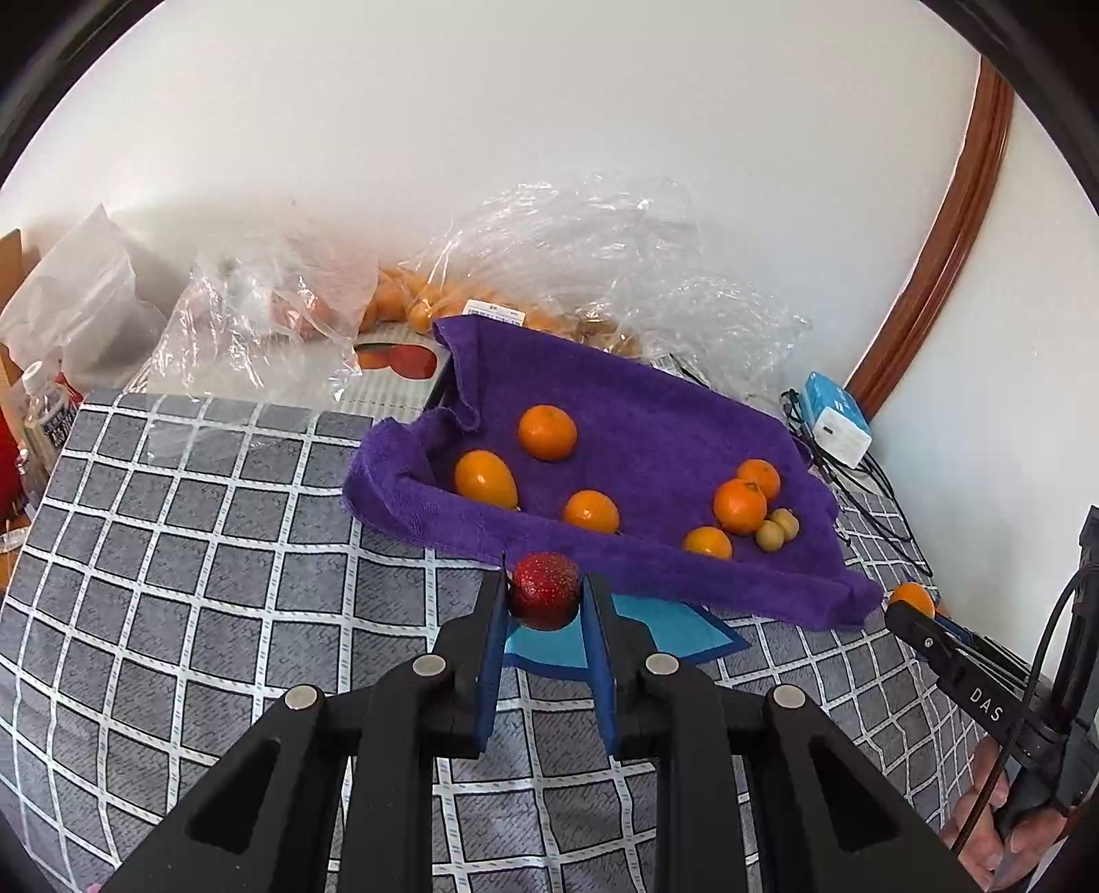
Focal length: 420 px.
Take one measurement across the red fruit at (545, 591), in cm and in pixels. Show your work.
Real size ≈ 2.2 cm
Edges: (545, 553), (545, 630)
Size in the image = 630 − 553 = 77 px
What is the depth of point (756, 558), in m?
0.286
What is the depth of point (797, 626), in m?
0.257
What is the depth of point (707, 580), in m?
0.232
